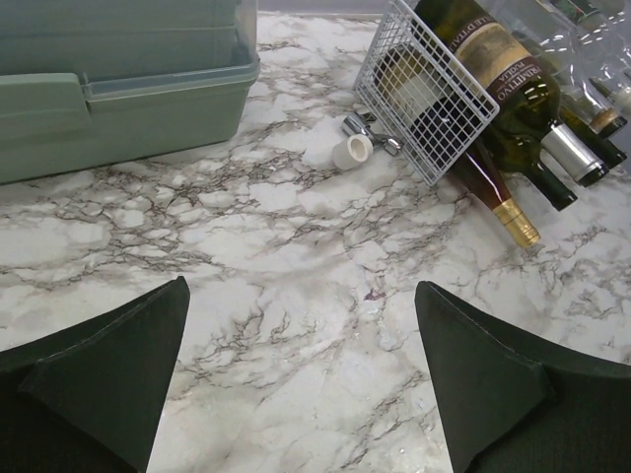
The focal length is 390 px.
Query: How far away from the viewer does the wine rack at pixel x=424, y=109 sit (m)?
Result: Roughly 0.512 m from the viewpoint.
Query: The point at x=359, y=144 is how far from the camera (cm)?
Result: 47.4 cm from the camera.
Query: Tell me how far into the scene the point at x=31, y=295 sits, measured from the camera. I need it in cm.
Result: Looks like 34.2 cm.
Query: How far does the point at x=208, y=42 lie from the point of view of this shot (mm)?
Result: Estimated at 354 mm.
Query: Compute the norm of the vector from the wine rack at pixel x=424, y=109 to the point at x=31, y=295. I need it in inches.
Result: roughly 19.2 in
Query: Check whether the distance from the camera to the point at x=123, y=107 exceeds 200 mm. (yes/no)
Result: yes
